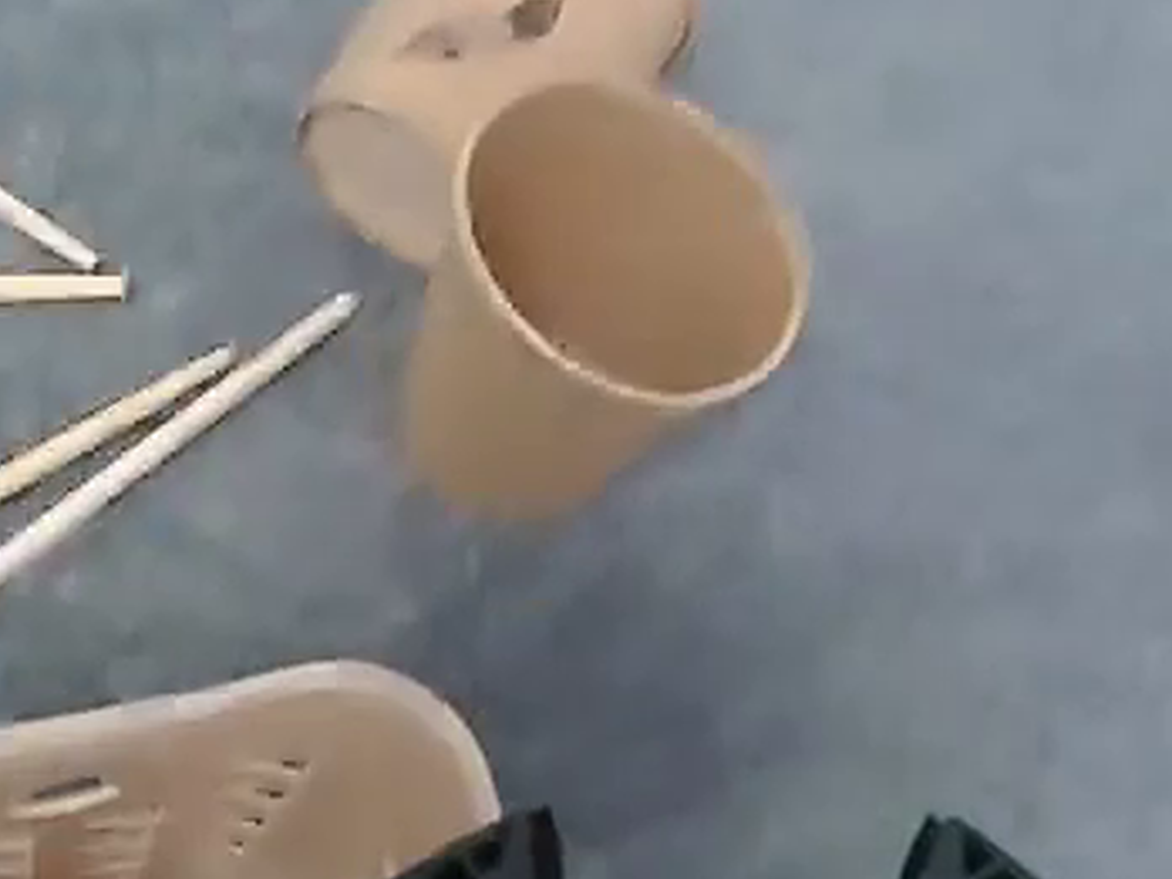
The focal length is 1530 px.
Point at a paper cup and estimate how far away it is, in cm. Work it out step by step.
Position in the image: (617, 284)
Edge pixels: (564, 509), (667, 97)
Size in the image = √((667 − 564)² + (509 − 97)²) = 425 px
Actual size ≈ 9.0 cm
Distance from the camera = focal length × actual size / size in the image = 1530 × 9.0 / 425 = 32.4 cm
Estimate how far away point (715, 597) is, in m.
0.36
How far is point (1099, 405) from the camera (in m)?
0.42
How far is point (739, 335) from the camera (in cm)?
32.0
